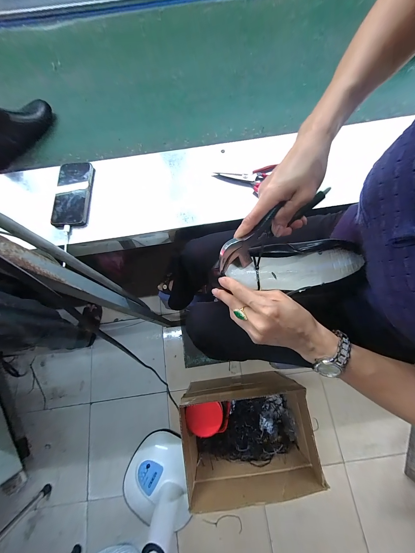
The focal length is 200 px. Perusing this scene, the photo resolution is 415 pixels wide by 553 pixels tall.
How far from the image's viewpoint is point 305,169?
228 mm

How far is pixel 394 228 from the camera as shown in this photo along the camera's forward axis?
0.577 feet

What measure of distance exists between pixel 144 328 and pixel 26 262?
994mm

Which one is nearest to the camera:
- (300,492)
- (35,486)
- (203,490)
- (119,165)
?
(119,165)

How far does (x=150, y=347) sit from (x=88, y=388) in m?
0.374

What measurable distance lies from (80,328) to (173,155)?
3.176 feet

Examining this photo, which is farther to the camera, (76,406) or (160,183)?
(76,406)

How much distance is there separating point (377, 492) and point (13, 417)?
1.770 m

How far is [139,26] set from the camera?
29.74 inches

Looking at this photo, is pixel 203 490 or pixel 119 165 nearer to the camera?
pixel 119 165

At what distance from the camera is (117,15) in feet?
2.489

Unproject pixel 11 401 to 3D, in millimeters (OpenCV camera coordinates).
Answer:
(-1009, 647, 1045)

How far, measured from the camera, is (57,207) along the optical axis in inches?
18.79

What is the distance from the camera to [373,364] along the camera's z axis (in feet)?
0.768

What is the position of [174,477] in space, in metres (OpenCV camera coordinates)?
(-0.146, 0.899, 0.908)

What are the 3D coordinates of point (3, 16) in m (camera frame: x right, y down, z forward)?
(-0.739, -0.940, 0.733)

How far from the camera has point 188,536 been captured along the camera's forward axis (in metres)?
0.956

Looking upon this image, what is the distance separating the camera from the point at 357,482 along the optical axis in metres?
0.910

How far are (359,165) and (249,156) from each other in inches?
14.00

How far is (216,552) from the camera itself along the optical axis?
0.913 meters

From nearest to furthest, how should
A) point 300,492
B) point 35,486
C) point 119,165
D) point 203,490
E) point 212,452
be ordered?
point 119,165, point 300,492, point 203,490, point 212,452, point 35,486

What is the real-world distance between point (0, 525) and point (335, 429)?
5.611 ft

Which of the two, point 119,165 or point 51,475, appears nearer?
point 119,165
